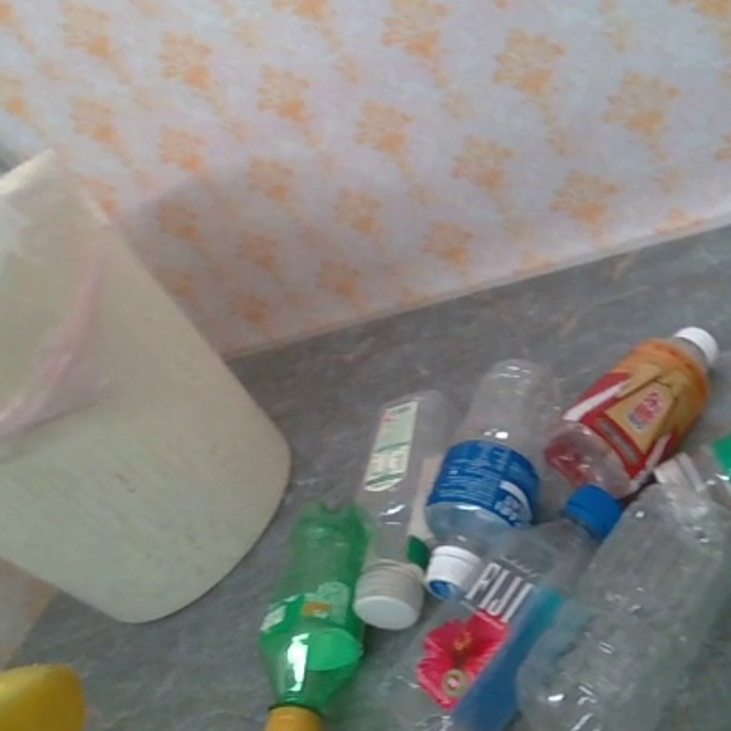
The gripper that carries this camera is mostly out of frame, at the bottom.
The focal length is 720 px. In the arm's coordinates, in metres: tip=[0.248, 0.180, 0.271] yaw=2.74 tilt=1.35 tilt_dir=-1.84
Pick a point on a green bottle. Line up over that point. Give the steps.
Green bottle: at (306, 623)
Going straight down, the gripper lands: below the picture
Offset right in the picture ≈ -0.203 m
Offset up in the picture ≈ 0.193 m
Picture right, in the arm's axes = (cos(yaw), sin(yaw)) = (cos(2.74), sin(2.74)) = (-0.920, 0.391)
Picture up, in the arm's axes = (-sin(yaw), cos(yaw)) = (-0.391, -0.920)
Move = offset right × picture right + offset up × picture up = -0.203 × (-0.920, 0.391) + 0.193 × (-0.391, -0.920) = (0.111, -0.257) m
Goal = tip + move = (0.248, 0.180) + (0.111, -0.257) = (0.359, -0.077) m
Distance to move = √(0.111² + (-0.257)²) = 0.280 m
Already lined up (within 0.02 m)? 0.280 ≥ 0.02, so no
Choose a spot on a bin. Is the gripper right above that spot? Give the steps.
Bin: at (54, 405)
Going straight down, the gripper lands: below the picture
Offset right in the picture ≈ -0.308 m
Offset up in the picture ≈ 0.301 m
Picture right, in the arm's axes = (cos(yaw), sin(yaw)) = (cos(2.74), sin(2.74)) = (-0.920, 0.391)
Picture up, in the arm's axes = (-sin(yaw), cos(yaw)) = (-0.391, -0.920)
Move = offset right × picture right + offset up × picture up = -0.308 × (-0.920, 0.391) + 0.301 × (-0.391, -0.920) = (0.166, -0.397) m
Goal = tip + move = (0.248, 0.180) + (0.166, -0.397) = (0.414, -0.217) m
Distance to move = √(0.166² + (-0.397)²) = 0.430 m
Lined up (within 0.02 m)? 0.430 ≥ 0.02, so no
